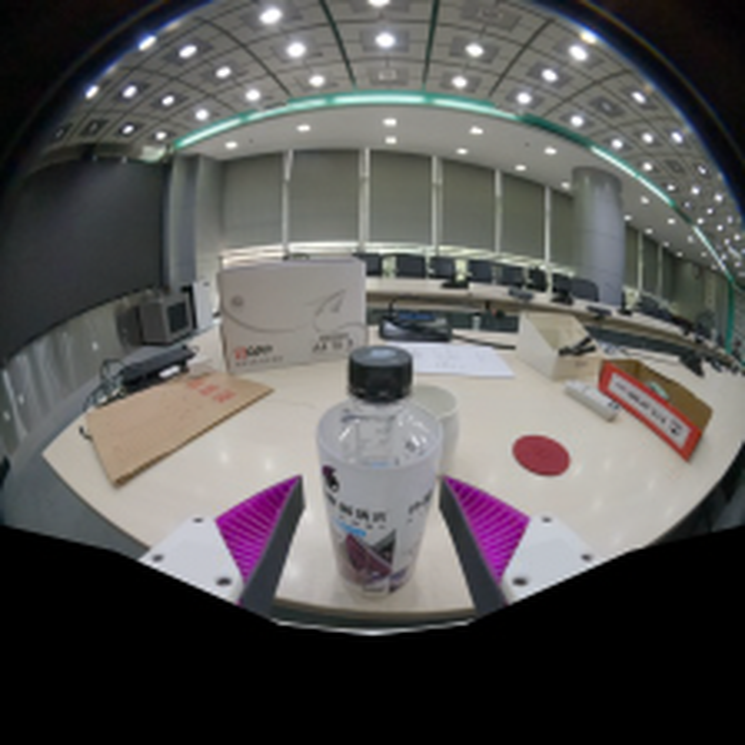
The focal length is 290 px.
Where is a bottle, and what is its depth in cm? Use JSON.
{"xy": [377, 450], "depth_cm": 12.7}
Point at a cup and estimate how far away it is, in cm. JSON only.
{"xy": [434, 400], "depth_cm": 34.5}
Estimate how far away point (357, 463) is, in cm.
12.3
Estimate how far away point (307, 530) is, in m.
0.241
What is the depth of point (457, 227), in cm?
494.9
